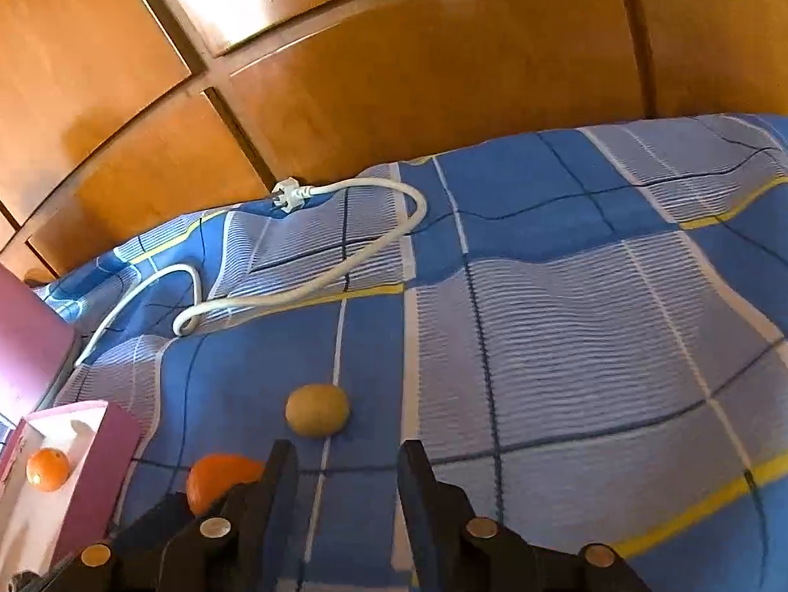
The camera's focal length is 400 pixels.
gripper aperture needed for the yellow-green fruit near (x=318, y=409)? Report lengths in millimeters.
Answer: About 30 mm across.
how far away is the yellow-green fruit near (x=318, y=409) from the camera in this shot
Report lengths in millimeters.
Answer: Somewhere near 179 mm.
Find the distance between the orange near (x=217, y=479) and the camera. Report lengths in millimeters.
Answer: Close to 153 mm.
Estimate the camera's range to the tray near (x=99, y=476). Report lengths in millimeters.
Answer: About 199 mm.
